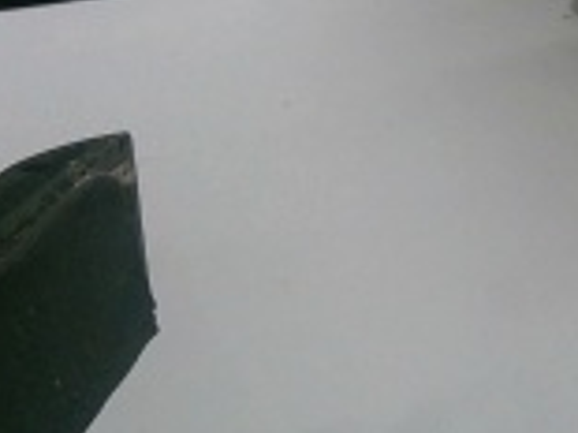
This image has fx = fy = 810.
Between point x=460, y=423 and point x=453, y=65, how far is it in centimetres? Just the number. 18.0
Find the depth of point x=68, y=110. [centimetres] Just the number. 31.6
What distance separates point x=76, y=390 from the camera in centimetres? Just the number. 8.8
